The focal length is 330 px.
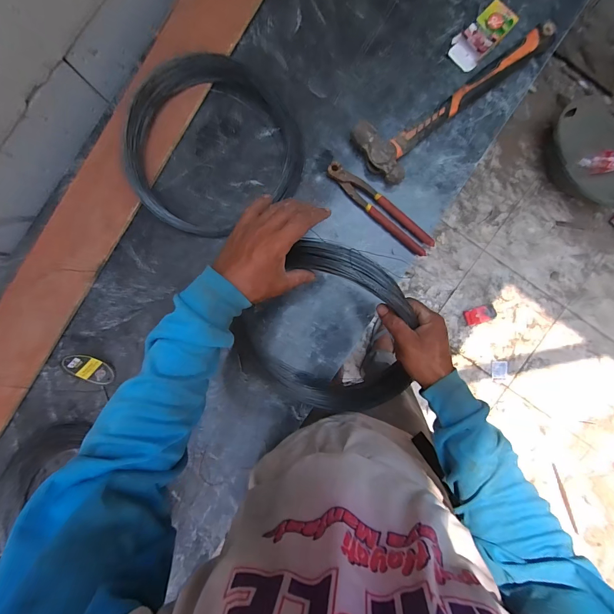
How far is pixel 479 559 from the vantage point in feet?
1.095

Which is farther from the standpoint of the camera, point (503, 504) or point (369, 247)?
point (369, 247)

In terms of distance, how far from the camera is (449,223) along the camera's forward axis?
1331 mm

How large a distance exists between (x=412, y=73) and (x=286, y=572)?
0.713m

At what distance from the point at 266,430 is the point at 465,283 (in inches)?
41.99

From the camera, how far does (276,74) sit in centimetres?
58.6

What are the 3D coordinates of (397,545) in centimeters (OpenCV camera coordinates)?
(7.6, 20.1, 28.0)

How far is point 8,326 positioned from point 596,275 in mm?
1813

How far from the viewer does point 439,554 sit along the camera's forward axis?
0.931 ft

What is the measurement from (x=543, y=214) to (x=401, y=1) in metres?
1.034

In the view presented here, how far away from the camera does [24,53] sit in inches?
21.46

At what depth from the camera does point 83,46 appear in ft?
1.985

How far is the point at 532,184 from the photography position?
1285mm

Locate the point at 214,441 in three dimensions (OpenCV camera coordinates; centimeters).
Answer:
(-16.4, 23.9, 59.1)

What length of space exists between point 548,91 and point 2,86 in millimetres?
1677

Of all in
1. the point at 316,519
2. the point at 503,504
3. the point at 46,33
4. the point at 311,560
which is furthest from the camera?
the point at 46,33

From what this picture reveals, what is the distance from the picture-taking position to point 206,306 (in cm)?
33.7

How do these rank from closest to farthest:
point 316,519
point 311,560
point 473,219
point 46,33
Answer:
point 311,560
point 316,519
point 46,33
point 473,219

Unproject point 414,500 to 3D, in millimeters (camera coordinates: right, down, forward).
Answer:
(111, 200, 344)

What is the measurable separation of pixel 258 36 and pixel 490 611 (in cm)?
80.7

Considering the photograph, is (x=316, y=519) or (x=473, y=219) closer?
(x=316, y=519)

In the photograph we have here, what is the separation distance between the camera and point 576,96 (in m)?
1.253

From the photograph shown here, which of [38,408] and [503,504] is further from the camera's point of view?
[38,408]
